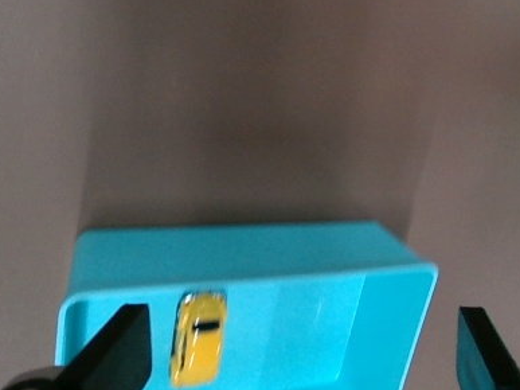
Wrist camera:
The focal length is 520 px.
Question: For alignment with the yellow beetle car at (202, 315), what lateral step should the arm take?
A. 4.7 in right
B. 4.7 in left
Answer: B

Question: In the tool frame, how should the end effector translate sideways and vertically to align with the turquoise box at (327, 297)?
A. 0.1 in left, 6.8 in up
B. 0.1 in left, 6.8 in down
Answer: B

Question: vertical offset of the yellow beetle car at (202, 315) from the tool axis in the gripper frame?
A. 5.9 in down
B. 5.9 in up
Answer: A

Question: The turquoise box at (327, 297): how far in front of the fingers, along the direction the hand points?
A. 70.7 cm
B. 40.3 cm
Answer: B

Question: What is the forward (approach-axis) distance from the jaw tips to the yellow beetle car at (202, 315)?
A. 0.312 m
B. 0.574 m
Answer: A

